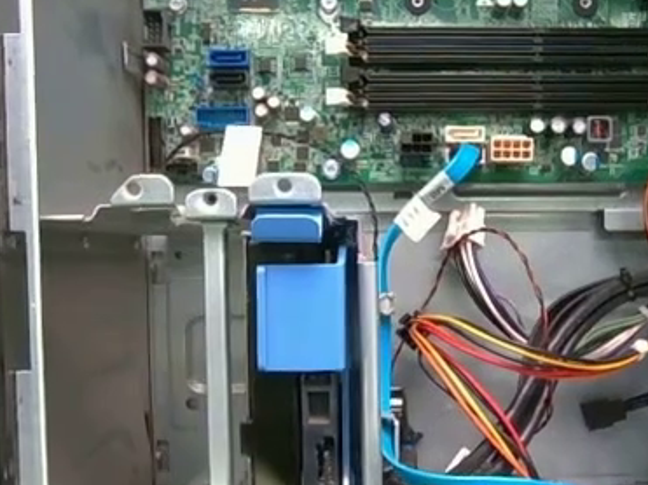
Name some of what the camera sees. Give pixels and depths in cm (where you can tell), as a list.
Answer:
- drive cage [208, 377]
- disk [301, 309]: 16.8 cm

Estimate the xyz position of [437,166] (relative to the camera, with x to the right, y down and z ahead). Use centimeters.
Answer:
(5.0, -3.3, 30.4)

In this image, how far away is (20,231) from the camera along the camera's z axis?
16.3 centimetres

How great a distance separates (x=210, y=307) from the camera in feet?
0.57

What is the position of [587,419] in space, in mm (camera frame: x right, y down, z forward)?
(125, 84, 313)

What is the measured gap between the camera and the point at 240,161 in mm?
250

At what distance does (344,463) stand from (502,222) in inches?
6.73

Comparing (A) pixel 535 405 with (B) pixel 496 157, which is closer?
(A) pixel 535 405

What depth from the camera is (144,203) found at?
0.557 feet

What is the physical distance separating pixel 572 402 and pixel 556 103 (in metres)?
0.14

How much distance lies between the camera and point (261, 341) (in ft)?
0.55

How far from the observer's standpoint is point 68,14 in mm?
248

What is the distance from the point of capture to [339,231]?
175 mm

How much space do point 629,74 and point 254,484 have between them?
0.24m

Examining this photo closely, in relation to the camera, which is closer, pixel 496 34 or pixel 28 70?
pixel 28 70

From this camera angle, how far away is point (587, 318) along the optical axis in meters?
0.27

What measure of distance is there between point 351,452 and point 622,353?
13.4cm

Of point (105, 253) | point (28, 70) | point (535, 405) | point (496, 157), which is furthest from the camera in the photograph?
point (496, 157)
